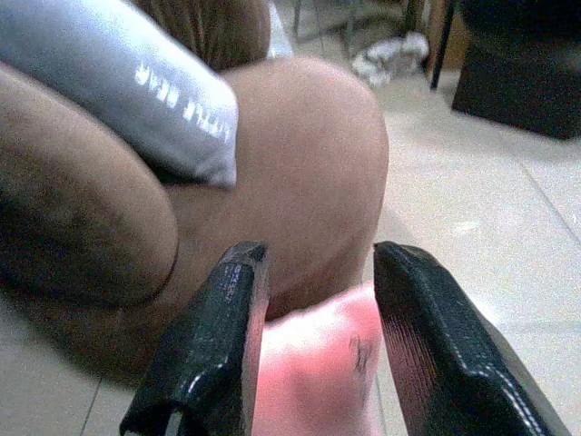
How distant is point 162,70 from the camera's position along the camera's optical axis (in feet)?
1.681

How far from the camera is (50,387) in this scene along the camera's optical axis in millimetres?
790

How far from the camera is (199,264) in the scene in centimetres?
50.3

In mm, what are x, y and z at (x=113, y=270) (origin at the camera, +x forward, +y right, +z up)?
(418, -202, -59)

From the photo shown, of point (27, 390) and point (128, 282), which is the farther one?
point (27, 390)

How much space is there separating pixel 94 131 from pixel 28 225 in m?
0.114

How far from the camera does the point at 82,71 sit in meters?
0.449

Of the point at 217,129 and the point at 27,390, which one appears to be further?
the point at 27,390

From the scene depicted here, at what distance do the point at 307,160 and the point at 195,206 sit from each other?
19.2cm

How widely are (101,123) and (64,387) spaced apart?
61.1 cm

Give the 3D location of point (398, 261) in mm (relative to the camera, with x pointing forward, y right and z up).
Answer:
(82, 24, -10)

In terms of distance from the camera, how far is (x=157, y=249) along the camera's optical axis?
437mm

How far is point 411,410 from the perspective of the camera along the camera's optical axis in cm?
7.4

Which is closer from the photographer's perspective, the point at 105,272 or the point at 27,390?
the point at 105,272

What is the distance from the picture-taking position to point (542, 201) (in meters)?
1.070

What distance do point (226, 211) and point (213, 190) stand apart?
0.050 meters

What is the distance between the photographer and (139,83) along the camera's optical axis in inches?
19.16

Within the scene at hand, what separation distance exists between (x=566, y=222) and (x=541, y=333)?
0.387 m

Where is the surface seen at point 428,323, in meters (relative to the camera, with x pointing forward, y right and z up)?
(0.064, 0.023, -0.018)

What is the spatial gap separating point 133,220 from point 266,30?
2.397ft

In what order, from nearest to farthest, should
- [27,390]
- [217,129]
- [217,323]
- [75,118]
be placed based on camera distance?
[217,323], [75,118], [217,129], [27,390]

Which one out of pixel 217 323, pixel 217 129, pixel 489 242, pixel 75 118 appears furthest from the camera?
pixel 489 242

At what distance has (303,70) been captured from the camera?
0.860 metres
